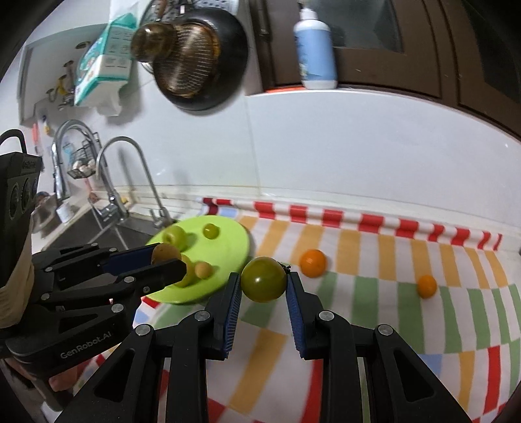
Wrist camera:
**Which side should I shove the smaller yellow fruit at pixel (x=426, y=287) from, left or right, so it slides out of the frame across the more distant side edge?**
right

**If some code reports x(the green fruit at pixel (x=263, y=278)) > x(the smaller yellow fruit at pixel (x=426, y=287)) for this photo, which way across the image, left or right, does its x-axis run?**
left

